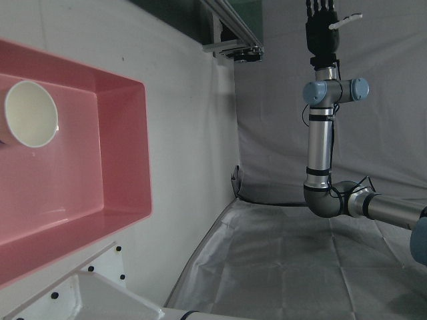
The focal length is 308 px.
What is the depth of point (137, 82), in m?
0.534
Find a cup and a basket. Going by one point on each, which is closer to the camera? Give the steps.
Cup: pixel (29, 123), depth ≈ 37.8 cm
Basket: pixel (126, 153), depth ≈ 57.1 cm
Depths: 37.8 < 57.1
Closer: cup
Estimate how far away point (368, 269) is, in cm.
97.1
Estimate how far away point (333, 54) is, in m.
1.088
